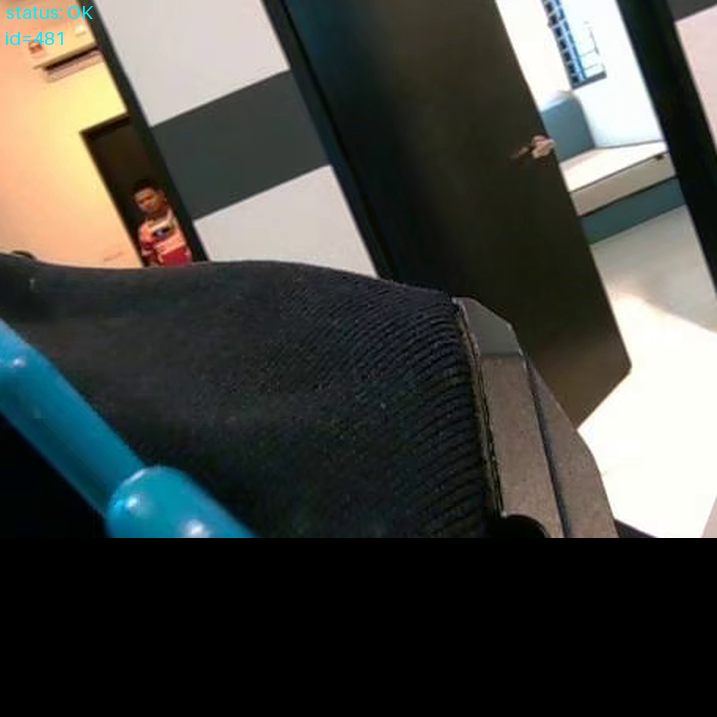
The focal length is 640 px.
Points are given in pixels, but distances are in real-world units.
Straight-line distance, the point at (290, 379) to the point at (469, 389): 24 mm.
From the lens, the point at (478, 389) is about 79 mm away.
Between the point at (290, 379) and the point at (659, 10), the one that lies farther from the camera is the point at (659, 10).
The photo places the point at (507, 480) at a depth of 70 mm.
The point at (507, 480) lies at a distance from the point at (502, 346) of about 20 mm.
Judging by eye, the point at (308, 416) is 80 mm from the camera.
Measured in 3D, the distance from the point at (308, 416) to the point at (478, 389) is 21 mm.
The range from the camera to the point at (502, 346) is 85 mm.
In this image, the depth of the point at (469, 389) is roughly 79 mm.
